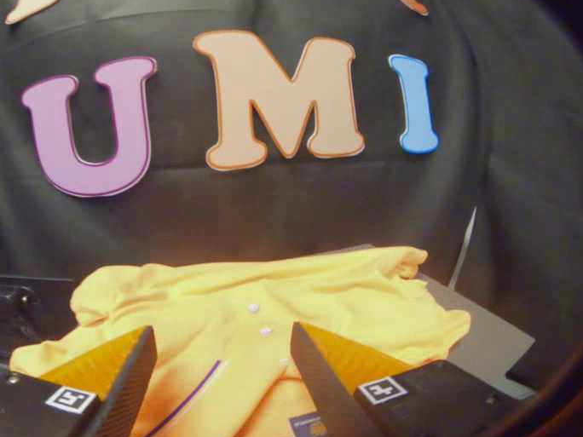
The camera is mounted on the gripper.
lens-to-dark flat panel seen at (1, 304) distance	20.7 cm
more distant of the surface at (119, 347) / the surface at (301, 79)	the surface at (301, 79)
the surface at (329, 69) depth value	47.0 cm
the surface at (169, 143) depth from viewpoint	44.2 cm
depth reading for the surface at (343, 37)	46.1 cm
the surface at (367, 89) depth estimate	51.4 cm
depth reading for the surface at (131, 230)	47.6 cm
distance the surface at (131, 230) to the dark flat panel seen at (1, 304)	30.6 cm
